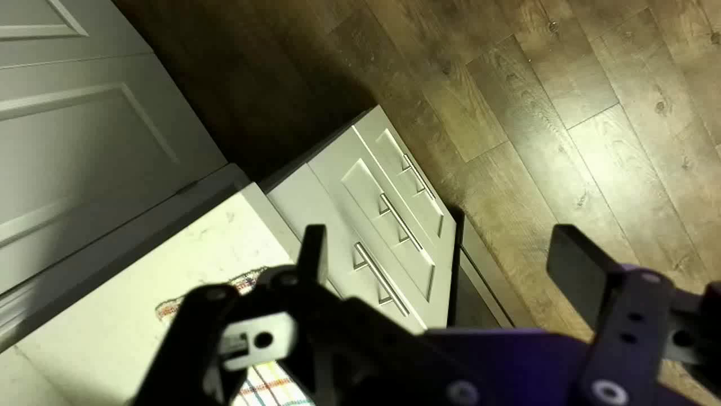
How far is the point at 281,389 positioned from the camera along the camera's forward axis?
66.8 centimetres

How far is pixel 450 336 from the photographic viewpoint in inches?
3.82

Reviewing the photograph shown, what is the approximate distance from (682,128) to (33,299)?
63.72 inches

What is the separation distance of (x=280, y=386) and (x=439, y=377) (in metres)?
0.666

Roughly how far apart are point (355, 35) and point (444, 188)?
22.58 inches

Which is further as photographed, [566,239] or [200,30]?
[200,30]

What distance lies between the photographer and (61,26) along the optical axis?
1.181 meters

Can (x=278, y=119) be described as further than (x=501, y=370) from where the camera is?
Yes

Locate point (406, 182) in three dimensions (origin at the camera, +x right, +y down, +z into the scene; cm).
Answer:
(12.2, -5.9, 114.5)

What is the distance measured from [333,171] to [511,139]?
73.1 centimetres

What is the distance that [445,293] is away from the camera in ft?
3.134

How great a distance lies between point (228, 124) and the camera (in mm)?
1515

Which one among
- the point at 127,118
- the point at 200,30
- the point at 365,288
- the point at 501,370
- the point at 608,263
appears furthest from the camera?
the point at 200,30

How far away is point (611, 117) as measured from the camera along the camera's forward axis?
1191 millimetres

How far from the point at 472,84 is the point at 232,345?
1272 millimetres

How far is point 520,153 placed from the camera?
4.265 feet

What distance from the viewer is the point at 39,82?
1040 mm

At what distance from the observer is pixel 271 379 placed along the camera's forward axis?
2.165 ft

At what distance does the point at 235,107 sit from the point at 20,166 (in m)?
0.695

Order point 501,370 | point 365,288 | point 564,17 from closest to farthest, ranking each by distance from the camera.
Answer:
point 501,370 < point 365,288 < point 564,17

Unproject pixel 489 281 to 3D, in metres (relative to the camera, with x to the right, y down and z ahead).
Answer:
(0.386, 0.236, 1.263)

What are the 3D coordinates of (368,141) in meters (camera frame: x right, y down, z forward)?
(0.014, -0.156, 1.038)

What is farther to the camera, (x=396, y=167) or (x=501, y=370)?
(x=396, y=167)
